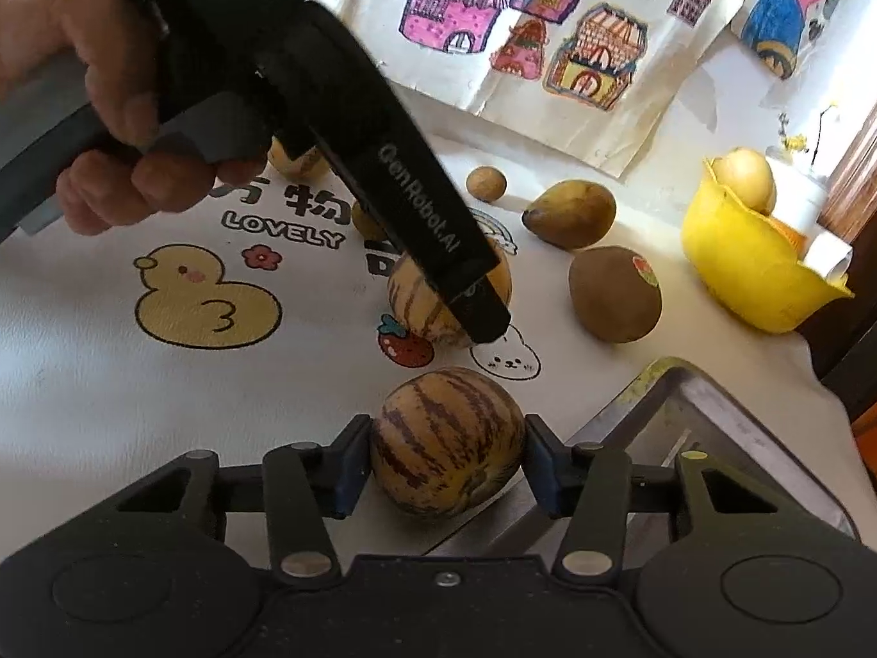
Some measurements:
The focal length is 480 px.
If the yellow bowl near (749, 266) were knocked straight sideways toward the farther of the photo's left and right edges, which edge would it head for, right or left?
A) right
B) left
B) left
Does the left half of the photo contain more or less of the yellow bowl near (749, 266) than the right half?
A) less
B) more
A) less
